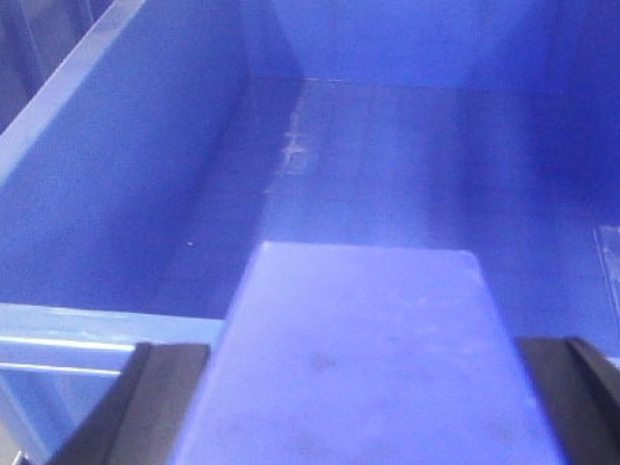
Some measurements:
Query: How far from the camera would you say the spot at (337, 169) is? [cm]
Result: By my estimate, the spot at (337, 169) is 57.4 centimeters from the camera.
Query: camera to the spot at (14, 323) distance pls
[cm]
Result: The spot at (14, 323) appears at a camera distance of 25.7 centimeters.
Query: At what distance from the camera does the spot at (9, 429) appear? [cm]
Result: The estimated depth of the spot at (9, 429) from the camera is 30.9 centimeters.
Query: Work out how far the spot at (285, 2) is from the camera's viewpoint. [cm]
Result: From the lens, the spot at (285, 2) is about 63.3 centimeters away.
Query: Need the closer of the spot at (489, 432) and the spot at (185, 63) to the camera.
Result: Between the spot at (489, 432) and the spot at (185, 63), the one that comes first in depth is the spot at (489, 432).
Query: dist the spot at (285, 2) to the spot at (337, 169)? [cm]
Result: distance from the spot at (285, 2) to the spot at (337, 169) is roughly 17.7 centimeters
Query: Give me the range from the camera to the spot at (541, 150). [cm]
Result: The distance between the lens and the spot at (541, 150) is 58.5 centimeters.
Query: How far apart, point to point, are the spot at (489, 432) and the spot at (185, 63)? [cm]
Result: The spot at (185, 63) lies at a distance from the spot at (489, 432) of about 47.7 centimeters.
